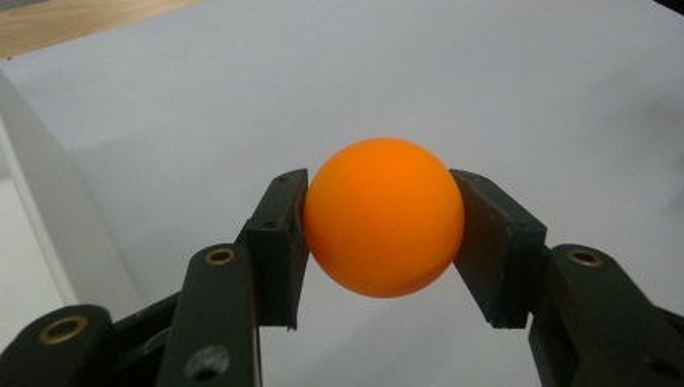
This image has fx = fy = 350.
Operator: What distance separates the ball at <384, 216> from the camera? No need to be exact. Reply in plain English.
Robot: Its depth is about 8 centimeters.
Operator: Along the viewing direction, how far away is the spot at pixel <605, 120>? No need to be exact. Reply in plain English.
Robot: The camera is 30 centimeters from the spot at pixel <605, 120>.
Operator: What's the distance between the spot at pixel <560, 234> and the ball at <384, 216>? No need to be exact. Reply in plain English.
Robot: I get 20 centimeters.
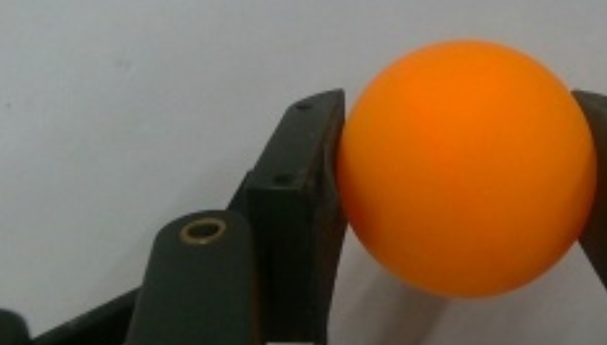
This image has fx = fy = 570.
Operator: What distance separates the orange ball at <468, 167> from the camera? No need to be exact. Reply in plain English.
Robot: Its depth is about 8 centimeters.
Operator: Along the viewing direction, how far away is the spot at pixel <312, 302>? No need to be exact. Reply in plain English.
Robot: The camera is 8 centimeters from the spot at pixel <312, 302>.
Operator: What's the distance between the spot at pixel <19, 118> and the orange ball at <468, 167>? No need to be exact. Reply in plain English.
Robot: I get 13 centimeters.
